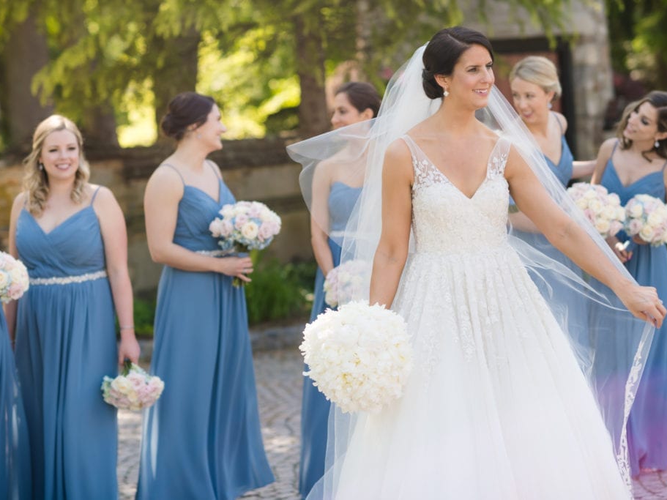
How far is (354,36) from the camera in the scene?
11.5 m

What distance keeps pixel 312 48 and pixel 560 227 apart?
24.3 feet

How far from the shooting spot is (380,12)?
11835mm

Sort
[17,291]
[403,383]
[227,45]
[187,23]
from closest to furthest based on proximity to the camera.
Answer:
1. [403,383]
2. [17,291]
3. [187,23]
4. [227,45]

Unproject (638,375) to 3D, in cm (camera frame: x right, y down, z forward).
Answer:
(135, 56, 433)

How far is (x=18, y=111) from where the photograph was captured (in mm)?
13919

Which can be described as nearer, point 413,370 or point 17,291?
point 413,370

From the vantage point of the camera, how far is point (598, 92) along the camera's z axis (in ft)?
51.0

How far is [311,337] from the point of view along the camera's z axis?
12.0 ft

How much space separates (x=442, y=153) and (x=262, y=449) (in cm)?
268

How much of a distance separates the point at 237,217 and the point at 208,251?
0.31m

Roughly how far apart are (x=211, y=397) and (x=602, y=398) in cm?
224

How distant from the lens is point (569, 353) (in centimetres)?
384

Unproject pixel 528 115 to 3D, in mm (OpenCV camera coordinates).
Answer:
(1198, -829, 6018)

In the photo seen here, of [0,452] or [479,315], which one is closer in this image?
[479,315]

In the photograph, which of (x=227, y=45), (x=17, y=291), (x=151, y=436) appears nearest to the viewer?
(x=17, y=291)

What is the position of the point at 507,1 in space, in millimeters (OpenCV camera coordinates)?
(1962, -2806, 11060)

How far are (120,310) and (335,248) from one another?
1.25 meters

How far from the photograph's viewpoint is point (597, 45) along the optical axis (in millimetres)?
15425

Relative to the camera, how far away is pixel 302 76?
12.2 metres

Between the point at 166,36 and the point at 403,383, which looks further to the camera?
the point at 166,36

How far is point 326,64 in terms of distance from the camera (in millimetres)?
13242

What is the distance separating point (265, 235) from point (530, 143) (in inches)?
73.8
